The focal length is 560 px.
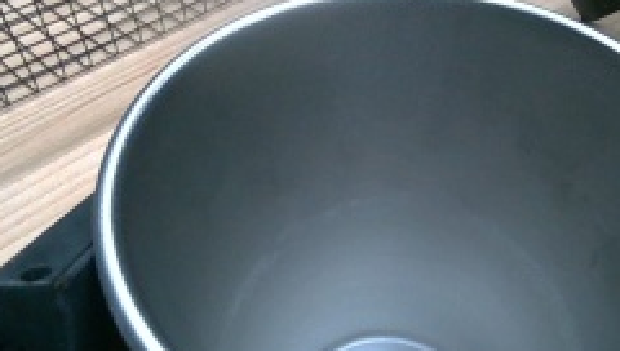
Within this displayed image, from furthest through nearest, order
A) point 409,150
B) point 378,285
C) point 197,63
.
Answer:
1. point 378,285
2. point 409,150
3. point 197,63

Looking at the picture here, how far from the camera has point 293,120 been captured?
9.7 centimetres

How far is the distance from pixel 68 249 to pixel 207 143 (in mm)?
25

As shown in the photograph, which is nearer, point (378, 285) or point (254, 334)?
point (254, 334)

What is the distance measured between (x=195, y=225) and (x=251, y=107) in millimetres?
21

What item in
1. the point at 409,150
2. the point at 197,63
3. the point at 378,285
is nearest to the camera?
the point at 197,63

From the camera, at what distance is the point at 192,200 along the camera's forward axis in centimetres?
8.8

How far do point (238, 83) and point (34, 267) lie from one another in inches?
1.49

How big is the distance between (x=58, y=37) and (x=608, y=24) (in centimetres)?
29.1

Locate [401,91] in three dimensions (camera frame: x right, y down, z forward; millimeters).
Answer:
(16, -15, 98)

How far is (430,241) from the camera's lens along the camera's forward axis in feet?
0.404

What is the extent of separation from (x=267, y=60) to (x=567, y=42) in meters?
0.047

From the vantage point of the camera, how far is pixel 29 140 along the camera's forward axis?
24.4 cm

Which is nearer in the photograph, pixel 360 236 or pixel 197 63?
pixel 197 63

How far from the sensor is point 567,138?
0.089 metres

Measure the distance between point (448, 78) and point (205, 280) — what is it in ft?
0.173

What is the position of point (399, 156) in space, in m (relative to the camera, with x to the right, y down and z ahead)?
(0.017, -0.004, 0.108)

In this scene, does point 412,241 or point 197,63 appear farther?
point 412,241

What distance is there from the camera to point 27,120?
25.2 cm

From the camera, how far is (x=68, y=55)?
0.284 meters

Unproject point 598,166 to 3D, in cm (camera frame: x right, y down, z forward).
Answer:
(4.6, -0.1, 8.6)

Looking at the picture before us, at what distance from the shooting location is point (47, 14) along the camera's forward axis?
30.9 cm

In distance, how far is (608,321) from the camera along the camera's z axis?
8.6cm
